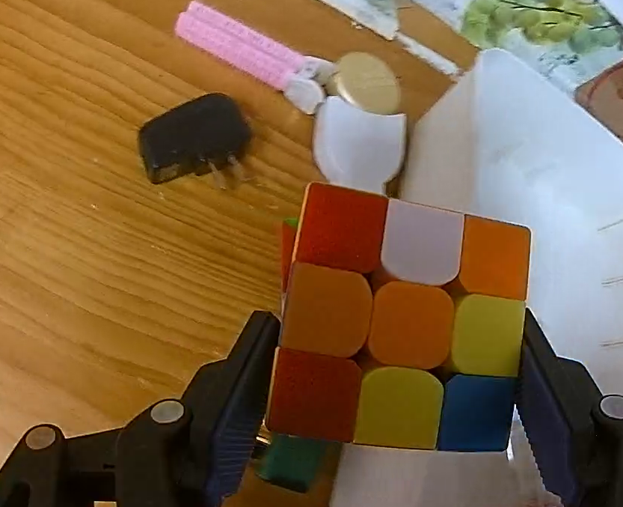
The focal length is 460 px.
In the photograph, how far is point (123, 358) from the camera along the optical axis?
8.28 inches

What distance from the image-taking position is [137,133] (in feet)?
0.724

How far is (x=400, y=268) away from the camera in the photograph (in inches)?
3.86

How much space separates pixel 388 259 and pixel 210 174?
173 millimetres

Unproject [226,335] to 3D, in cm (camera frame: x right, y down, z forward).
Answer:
(-4.4, 4.2, 23.3)

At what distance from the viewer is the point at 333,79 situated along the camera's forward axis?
0.914 feet

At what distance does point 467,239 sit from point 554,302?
28.0cm

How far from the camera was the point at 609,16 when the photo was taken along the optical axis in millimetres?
308

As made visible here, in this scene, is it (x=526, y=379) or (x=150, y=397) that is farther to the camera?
(x=150, y=397)

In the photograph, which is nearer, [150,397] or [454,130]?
[150,397]

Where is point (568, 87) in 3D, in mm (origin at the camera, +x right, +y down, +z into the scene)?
(269, -173, 409)

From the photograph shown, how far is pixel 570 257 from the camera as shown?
0.346m

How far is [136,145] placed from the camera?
236mm

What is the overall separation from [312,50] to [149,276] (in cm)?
18.6

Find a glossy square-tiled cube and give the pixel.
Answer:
(404,325)

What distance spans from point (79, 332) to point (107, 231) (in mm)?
53

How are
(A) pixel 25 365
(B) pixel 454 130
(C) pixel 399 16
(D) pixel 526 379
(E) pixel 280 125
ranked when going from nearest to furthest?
(D) pixel 526 379 < (A) pixel 25 365 < (B) pixel 454 130 < (E) pixel 280 125 < (C) pixel 399 16

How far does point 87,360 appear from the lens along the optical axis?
0.666ft
